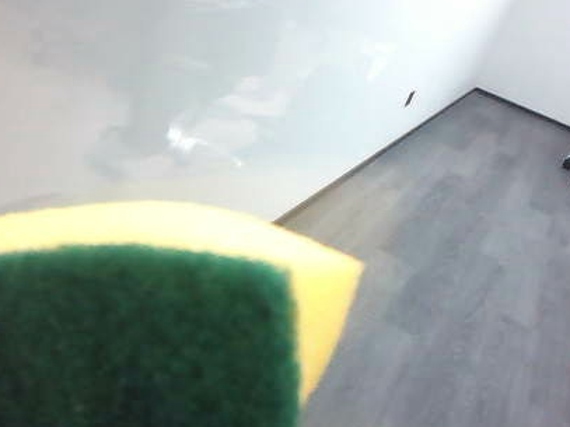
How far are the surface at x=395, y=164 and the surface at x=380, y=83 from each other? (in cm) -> That's roughly 88.3 centimetres.
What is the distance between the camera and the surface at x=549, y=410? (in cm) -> 197.6 centimetres, roughly.
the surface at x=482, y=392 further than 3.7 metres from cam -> No.
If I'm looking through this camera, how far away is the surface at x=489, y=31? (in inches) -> It's roughly 204.2 inches from the lens.
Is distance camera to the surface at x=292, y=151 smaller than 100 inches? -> Yes.
